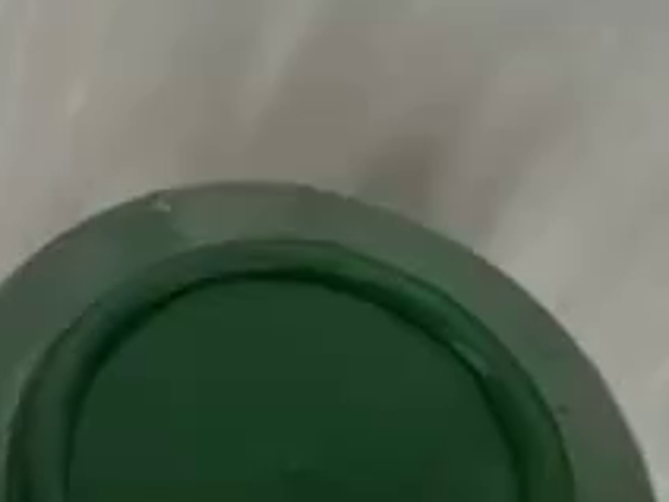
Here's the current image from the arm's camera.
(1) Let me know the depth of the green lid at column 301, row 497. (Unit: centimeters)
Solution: In this image, the depth of the green lid at column 301, row 497 is roughly 5.6 centimetres.
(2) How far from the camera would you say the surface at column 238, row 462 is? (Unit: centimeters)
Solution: The camera depth at the surface at column 238, row 462 is 5.6 centimetres.
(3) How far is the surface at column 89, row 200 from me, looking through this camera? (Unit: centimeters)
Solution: The camera depth at the surface at column 89, row 200 is 10.5 centimetres.
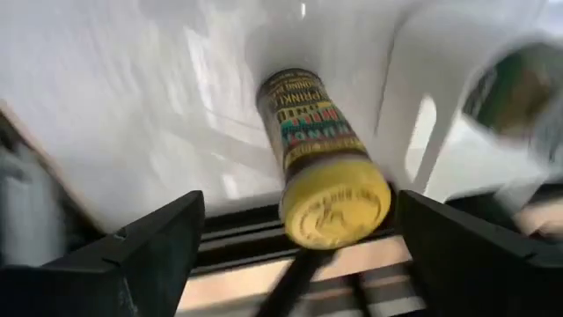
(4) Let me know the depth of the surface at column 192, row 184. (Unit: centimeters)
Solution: In this image, the depth of the surface at column 192, row 184 is roughly 24.3 centimetres.
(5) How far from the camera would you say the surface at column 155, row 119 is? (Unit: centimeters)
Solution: The camera depth at the surface at column 155, row 119 is 19.9 centimetres.
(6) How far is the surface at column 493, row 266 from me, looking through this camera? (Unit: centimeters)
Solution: The camera depth at the surface at column 493, row 266 is 6.6 centimetres.
